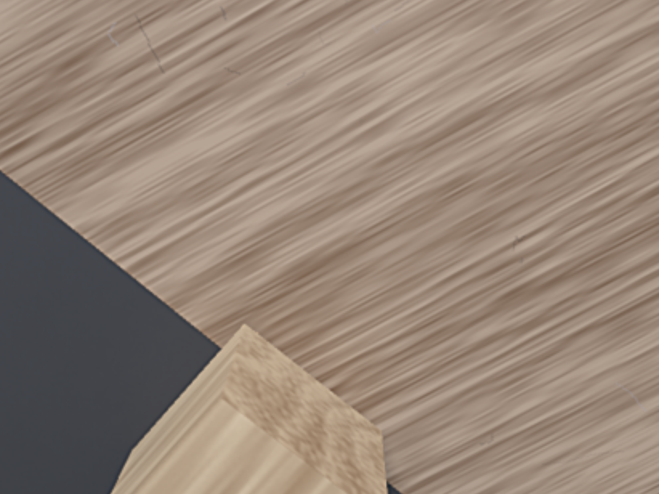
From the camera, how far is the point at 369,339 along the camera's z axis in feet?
0.537

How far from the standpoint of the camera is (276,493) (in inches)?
5.32

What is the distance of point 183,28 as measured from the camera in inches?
5.94

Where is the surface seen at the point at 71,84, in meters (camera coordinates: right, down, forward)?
(-0.042, -0.027, 0.153)

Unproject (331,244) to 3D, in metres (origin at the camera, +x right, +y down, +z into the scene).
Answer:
(0.000, 0.000, 0.159)

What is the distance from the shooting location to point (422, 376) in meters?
0.165

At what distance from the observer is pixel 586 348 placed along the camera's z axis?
0.164m

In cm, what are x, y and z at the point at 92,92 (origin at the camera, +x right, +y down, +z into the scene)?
(-3.9, -2.6, 15.4)

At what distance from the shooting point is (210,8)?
0.492ft

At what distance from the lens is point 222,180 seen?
15.7cm

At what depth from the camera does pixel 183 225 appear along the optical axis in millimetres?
159

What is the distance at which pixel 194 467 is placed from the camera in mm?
134
